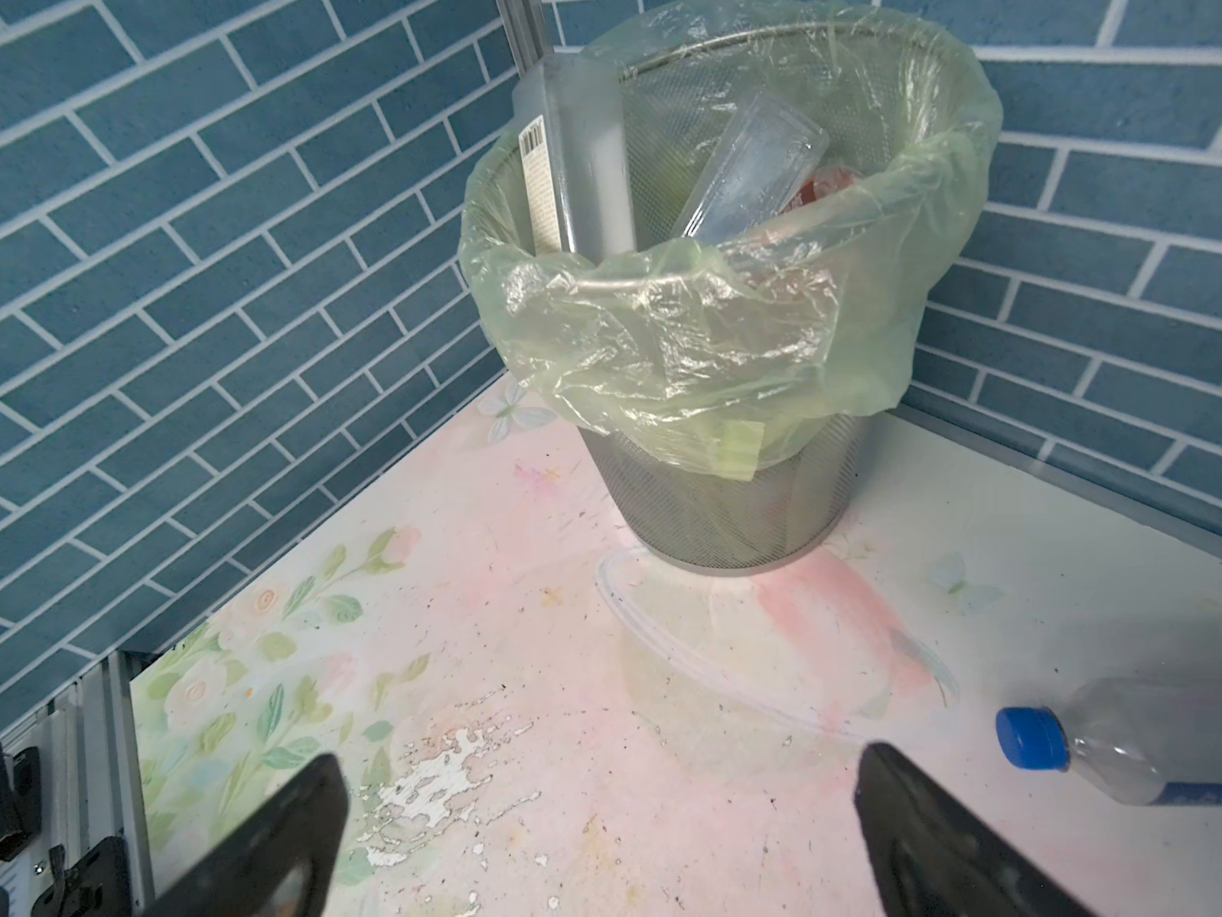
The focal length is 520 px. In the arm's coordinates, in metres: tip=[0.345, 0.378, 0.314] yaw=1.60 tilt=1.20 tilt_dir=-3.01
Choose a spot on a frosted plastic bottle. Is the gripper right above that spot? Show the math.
Frosted plastic bottle: at (1166, 742)
Going straight down, the gripper lands at: (717, 908)
Error right in the picture ≈ 0.241 m
Error up in the picture ≈ 0.052 m
Picture right, in the arm's axes = (cos(yaw), sin(yaw)) = (cos(1.60), sin(1.60)) = (-0.029, 1.000)
Picture up, in the arm's axes = (-sin(yaw), cos(yaw)) = (-1.000, -0.029)
Move = error right × picture right + error up × picture up = 0.241 × (-0.029, 1.000) + 0.052 × (-1.000, -0.029) = (-0.059, 0.239) m
Target = tip + move = (0.345, 0.378) + (-0.059, 0.239) = (0.286, 0.617) m
Distance to move = √((-0.059)² + 0.239²) = 0.246 m
Lined up (within 0.02 m)? 0.246 ≥ 0.02, so no
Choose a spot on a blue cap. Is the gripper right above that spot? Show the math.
Blue cap: at (1028, 730)
Going straight down, the gripper lands at: (717, 908)
Error right in the picture ≈ 0.187 m
Error up in the picture ≈ 0.066 m
Picture right, in the arm's axes = (cos(yaw), sin(yaw)) = (cos(1.60), sin(1.60)) = (-0.029, 1.000)
Picture up, in the arm's axes = (-sin(yaw), cos(yaw)) = (-1.000, -0.029)
Move = error right × picture right + error up × picture up = 0.187 × (-0.029, 1.000) + 0.066 × (-1.000, -0.029) = (-0.071, 0.185) m
Target = tip + move = (0.345, 0.378) + (-0.071, 0.185) = (0.274, 0.563) m
Distance to move = √((-0.071)² + 0.185²) = 0.198 m
Lined up (within 0.02 m)? 0.198 ≥ 0.02, so no
